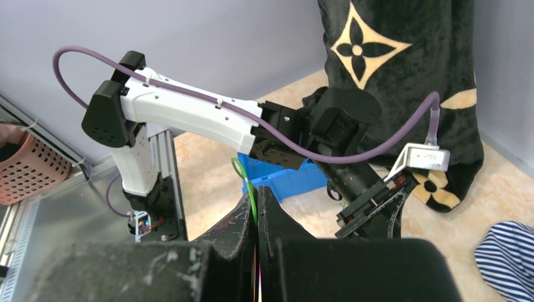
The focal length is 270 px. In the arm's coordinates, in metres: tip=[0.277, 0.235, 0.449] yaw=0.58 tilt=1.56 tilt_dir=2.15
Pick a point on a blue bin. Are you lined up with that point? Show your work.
Blue bin: pixel (289, 182)
Where the gripper would land if lowered vertically: below the picture
Gap right in the picture ~ -0.032 m
Gap up in the picture ~ 0.246 m
Picture right, in the arm's axes = (cos(yaw), sin(yaw)) = (cos(0.58), sin(0.58)) = (0.836, 0.548)
Picture up, in the arm's axes = (-sin(yaw), cos(yaw)) = (-0.548, 0.836)
Move = gap right * picture right + gap up * picture up = -0.032 * (0.836, 0.548) + 0.246 * (-0.548, 0.836) = (-0.162, 0.188) m
Target = tip + move = (0.277, 0.235) + (-0.162, 0.188) = (0.115, 0.423) m
Distance to move = sqrt((-0.162)**2 + 0.188**2) = 0.248 m
Lined up (within 0.02 m)? 0.248 >= 0.02, so no
